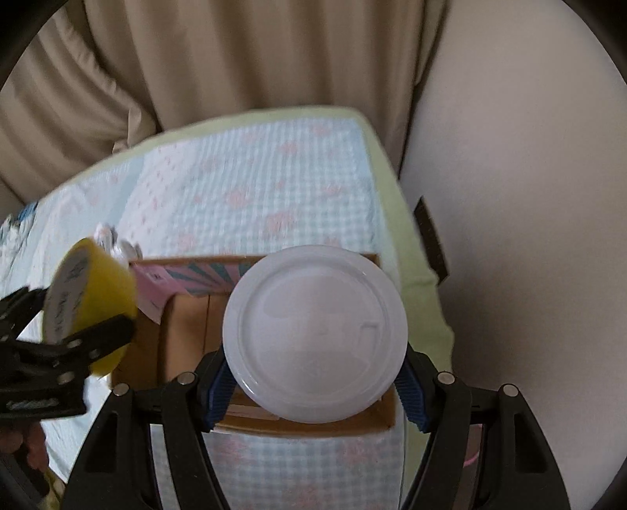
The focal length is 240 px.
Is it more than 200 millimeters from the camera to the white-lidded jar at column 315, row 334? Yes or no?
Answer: no
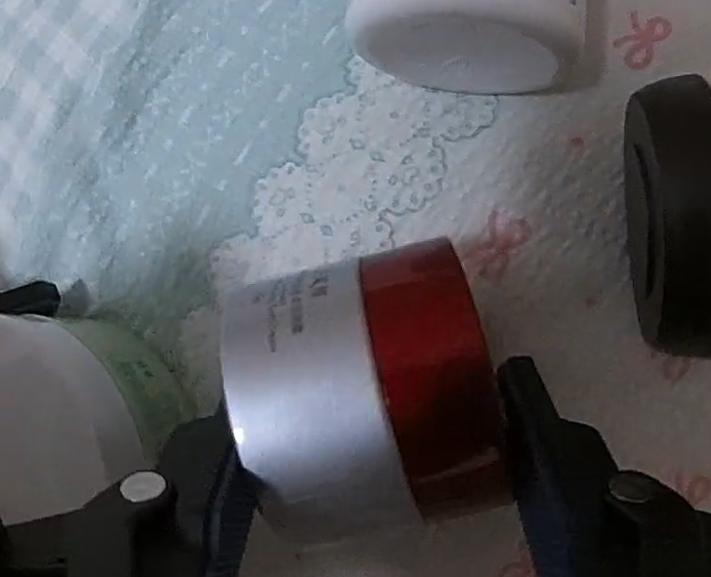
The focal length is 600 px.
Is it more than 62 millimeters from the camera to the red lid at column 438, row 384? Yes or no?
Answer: yes
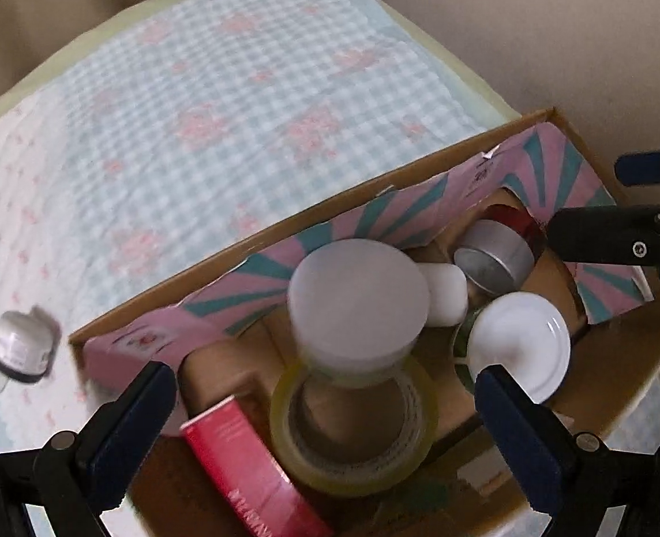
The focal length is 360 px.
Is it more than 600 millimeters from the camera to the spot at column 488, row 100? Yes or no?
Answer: no
